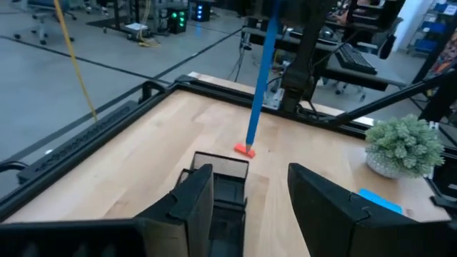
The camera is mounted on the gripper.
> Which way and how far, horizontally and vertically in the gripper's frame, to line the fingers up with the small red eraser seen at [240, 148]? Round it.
1 cm right, then 17 cm down.
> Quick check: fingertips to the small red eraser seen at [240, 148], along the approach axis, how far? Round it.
About 40 cm.
